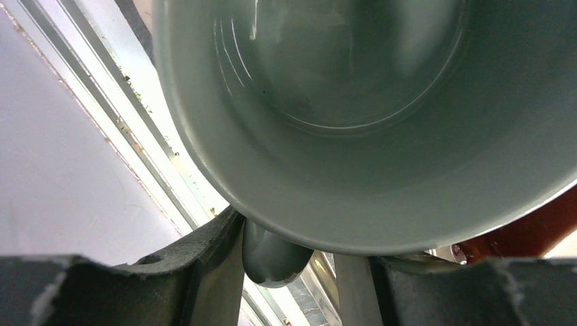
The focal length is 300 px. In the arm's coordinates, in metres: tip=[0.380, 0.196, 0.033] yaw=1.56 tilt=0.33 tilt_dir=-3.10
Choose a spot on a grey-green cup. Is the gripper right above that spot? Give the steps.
Grey-green cup: pixel (354, 170)
Where the gripper would land: (289, 200)
Error right in the image ≈ 0.022 m
Error up in the image ≈ 0.044 m
Image right, in the arm's axes = (cos(yaw), sin(yaw)) = (cos(1.56), sin(1.56)) = (0.011, 1.000)
Image up, in the arm's axes = (-sin(yaw), cos(yaw)) = (-1.000, 0.011)
Move = error right × image right + error up × image up = 0.022 × (0.011, 1.000) + 0.044 × (-1.000, 0.011) = (-0.044, 0.022) m
New position = tip + move = (0.380, 0.196) + (-0.044, 0.022) = (0.336, 0.218) m
Distance to move = √((-0.044)² + 0.022²) = 0.049 m
Lined up (within 0.02 m)? 0.049 ≥ 0.02, so no
